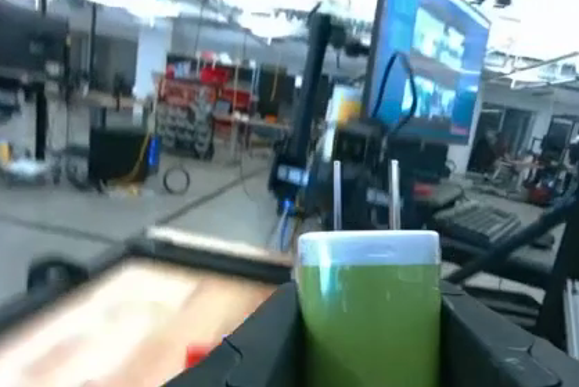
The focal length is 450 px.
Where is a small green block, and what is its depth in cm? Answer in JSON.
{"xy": [371, 332], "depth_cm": 8.2}
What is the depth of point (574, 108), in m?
4.406
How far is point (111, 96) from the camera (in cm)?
474.0
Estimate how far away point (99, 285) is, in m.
0.650
